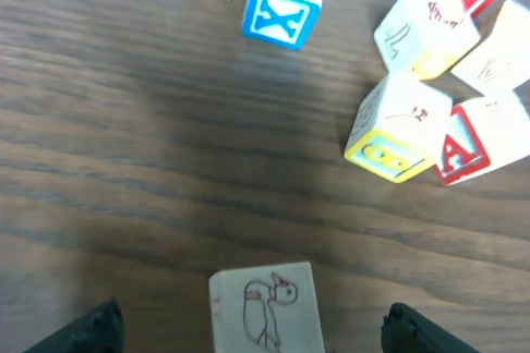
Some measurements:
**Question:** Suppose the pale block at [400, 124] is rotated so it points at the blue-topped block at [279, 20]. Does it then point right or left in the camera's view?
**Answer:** left

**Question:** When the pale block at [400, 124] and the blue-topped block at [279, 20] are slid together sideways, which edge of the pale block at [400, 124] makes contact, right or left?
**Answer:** left

